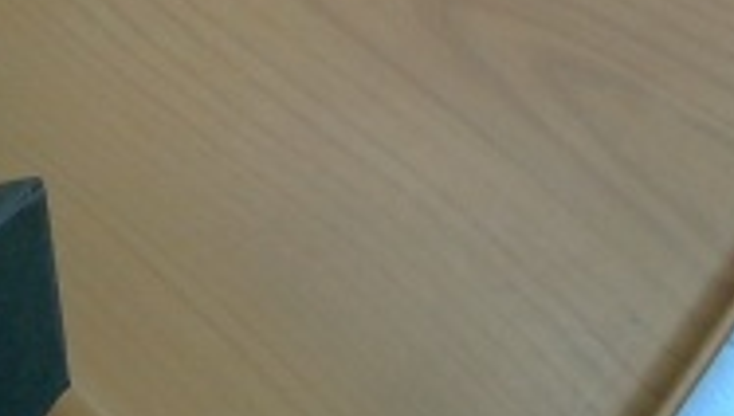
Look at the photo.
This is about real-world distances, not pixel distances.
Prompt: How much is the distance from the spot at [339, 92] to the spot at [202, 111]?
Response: 3.7 cm

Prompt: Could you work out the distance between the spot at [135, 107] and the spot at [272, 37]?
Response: 4.2 cm

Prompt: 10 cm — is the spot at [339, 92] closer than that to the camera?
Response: no

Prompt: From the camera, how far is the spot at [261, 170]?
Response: 21.8 cm

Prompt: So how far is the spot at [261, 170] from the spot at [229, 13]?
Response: 5.5 cm

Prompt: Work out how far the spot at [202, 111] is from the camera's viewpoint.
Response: 22.9 cm

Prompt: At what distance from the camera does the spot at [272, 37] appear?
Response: 23.7 cm

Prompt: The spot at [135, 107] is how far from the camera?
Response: 23.5 cm

